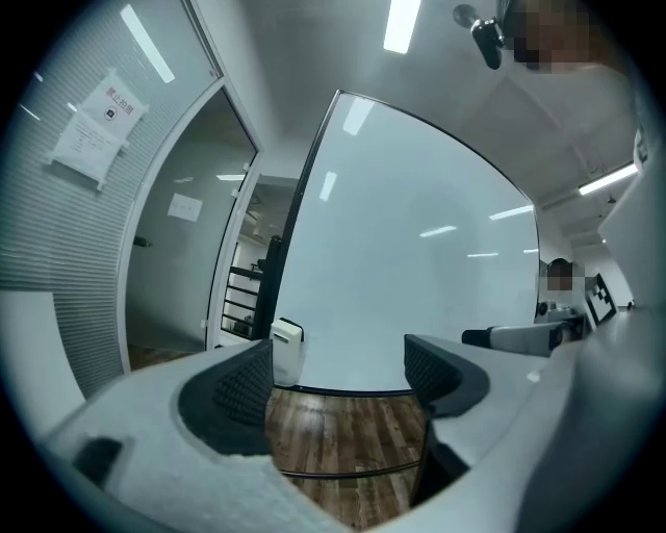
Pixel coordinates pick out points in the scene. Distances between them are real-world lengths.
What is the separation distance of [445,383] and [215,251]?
5.942 feet

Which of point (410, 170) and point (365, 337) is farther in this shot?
point (410, 170)

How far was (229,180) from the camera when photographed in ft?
4.167

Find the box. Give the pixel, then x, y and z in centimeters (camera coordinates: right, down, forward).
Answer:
(287,349), at (-8.1, 14.2, 24.1)

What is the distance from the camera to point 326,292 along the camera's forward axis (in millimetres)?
323

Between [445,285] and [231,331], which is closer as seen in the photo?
[445,285]

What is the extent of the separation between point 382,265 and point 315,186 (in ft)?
0.770

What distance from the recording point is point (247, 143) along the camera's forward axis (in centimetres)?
128.1

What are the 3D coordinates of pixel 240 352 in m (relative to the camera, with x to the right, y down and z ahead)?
(-0.045, 0.041, 0.062)

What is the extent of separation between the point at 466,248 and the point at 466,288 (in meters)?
0.118

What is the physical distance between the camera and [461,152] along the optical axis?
1.358 ft

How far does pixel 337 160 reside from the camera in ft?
1.136

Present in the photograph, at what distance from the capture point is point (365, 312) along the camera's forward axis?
13.02 inches

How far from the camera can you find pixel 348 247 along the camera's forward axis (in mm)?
335

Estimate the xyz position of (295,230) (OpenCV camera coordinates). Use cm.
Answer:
(-8.7, -7.3, 32.2)

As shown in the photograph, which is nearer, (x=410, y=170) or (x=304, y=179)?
(x=304, y=179)

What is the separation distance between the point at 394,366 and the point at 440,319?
0.558 feet

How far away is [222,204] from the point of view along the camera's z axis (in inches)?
50.33
